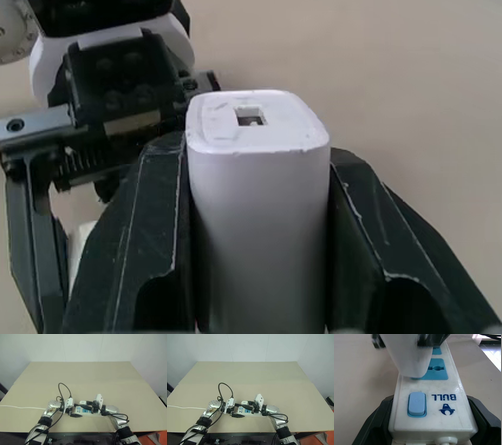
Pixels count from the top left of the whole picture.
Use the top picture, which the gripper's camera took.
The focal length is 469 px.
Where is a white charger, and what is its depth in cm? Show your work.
Location: (257, 203)
Endpoints: (202, 227), (325, 227)
Size in the image = 325 - 202 = 123 px
True size ≈ 1.9 cm
Depth = focal length × true size / size in the image = 469 × 1.9 / 123 = 7.2 cm
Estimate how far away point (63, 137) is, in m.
0.149
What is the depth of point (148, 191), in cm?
7.0
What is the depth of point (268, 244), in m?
0.069
